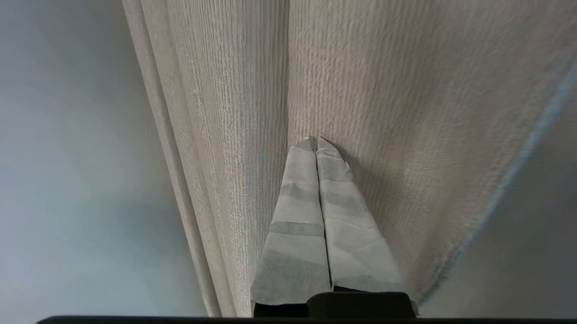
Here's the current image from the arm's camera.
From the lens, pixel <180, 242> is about 0.689 metres away.
